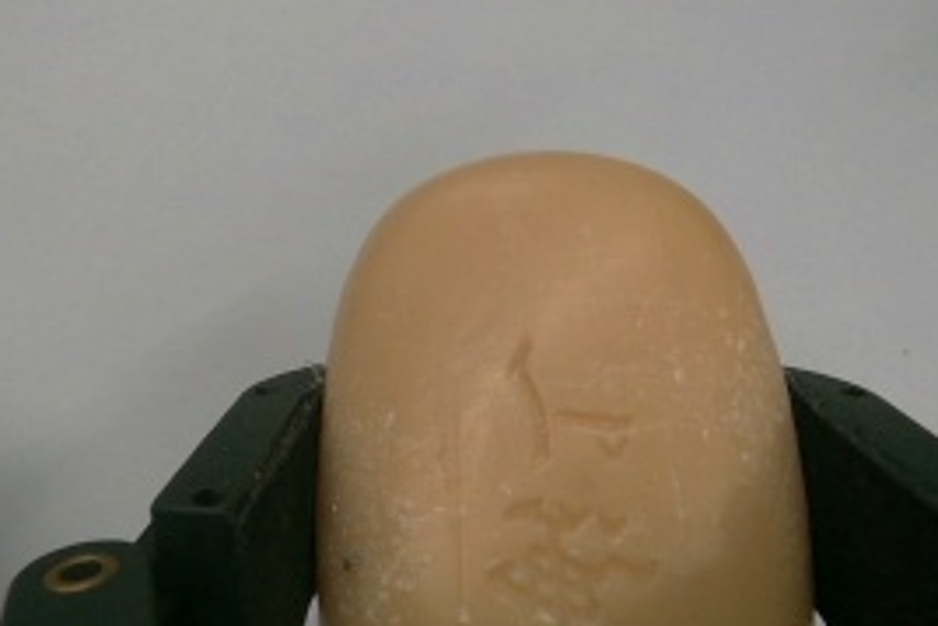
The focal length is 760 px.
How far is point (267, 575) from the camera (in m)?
0.073
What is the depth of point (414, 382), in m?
0.079
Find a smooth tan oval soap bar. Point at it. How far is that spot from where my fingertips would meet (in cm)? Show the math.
Where the fingertips would meet: pixel (534, 428), depth ≈ 11.4 cm
Smooth tan oval soap bar: pixel (565, 536), depth ≈ 7.2 cm
Forward = object depth − fingertip depth = 7.2 − 11.4 = -4.2 cm
Right of the fingertips ≈ -0.1 cm
Down from the fingertips ≈ 0.8 cm
Straight-line distance = √(forward² + right² + down²) = √((-4.2)² + (-0.1)² + 0.8²) = 4.3 cm
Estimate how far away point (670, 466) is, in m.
0.075
